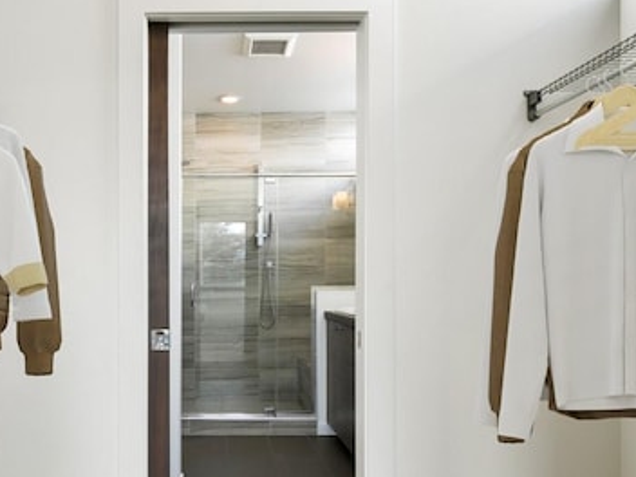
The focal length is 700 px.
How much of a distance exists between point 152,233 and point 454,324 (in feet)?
3.61

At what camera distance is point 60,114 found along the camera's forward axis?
7.73 feet

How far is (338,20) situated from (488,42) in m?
0.52

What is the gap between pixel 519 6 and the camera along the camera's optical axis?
8.38 ft

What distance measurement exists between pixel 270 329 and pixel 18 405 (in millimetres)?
3334

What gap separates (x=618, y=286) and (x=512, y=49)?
108 cm

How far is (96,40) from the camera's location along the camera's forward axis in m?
2.39

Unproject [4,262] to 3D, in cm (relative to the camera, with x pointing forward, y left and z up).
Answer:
(151, 70, -5)

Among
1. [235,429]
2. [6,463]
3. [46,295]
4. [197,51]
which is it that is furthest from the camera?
[235,429]

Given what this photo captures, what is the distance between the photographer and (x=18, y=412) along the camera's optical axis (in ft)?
7.46

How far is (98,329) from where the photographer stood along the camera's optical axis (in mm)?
2325

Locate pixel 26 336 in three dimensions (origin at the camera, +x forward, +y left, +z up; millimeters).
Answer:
(1605, 701, -236)

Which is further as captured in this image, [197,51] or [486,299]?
[197,51]

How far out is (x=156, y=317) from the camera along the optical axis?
7.94ft

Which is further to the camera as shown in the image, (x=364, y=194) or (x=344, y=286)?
(x=344, y=286)

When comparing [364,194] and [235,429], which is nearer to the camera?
[364,194]

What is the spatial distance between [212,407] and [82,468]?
10.4 ft

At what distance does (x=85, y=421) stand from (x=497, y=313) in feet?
4.61

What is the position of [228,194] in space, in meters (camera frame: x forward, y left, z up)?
(5.55, 0.72, 0.35)

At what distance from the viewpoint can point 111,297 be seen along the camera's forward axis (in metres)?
2.34

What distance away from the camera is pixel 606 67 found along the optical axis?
2.48 metres

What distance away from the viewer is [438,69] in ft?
8.24

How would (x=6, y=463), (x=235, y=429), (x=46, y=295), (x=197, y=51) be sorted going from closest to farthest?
1. (x=46, y=295)
2. (x=6, y=463)
3. (x=197, y=51)
4. (x=235, y=429)
